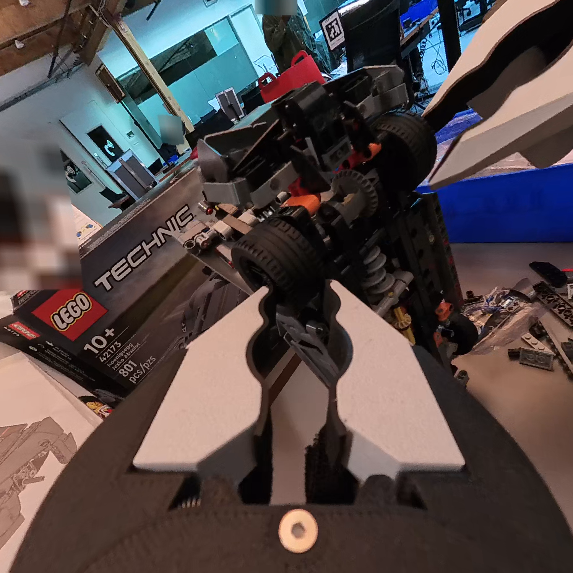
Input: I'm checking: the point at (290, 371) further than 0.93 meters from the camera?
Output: No
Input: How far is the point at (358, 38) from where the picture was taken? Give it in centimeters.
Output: 185.1 centimeters
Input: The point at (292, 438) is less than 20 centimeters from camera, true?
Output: No
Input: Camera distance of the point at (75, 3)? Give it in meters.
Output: 5.333 meters
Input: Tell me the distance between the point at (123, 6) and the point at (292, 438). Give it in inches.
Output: 284.4 inches
